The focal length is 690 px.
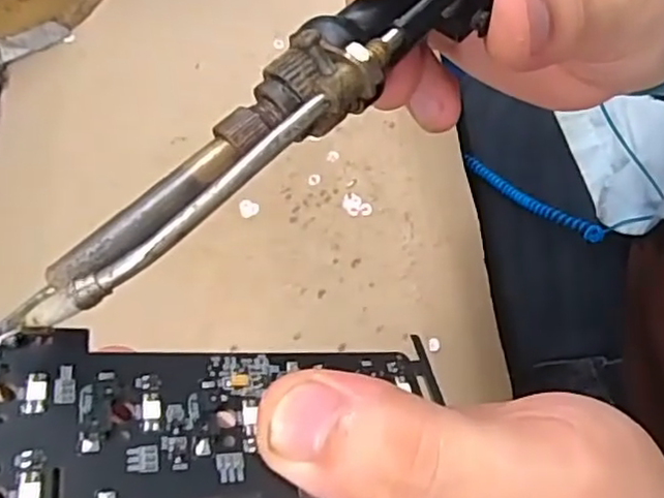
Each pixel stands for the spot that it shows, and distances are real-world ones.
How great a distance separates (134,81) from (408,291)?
0.631 feet

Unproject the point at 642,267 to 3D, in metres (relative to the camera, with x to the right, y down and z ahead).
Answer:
(0.185, 0.012, 0.383)

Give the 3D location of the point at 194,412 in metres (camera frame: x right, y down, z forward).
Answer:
(-0.025, 0.032, 0.149)

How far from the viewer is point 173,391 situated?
151 millimetres

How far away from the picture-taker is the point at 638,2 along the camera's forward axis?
0.177 metres

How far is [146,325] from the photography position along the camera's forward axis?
354 millimetres

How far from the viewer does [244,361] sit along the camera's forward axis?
162 millimetres

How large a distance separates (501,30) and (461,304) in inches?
7.91

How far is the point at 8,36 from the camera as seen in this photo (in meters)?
0.411

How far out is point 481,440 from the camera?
0.443 feet

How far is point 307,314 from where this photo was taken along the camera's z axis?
1.121 ft

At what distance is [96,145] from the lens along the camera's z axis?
0.389 m

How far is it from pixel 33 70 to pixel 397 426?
0.353 m

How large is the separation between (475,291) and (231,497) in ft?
0.729

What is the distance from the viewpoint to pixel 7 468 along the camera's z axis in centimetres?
13.1

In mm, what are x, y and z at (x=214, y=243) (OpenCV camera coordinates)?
(-54, -4, 360)
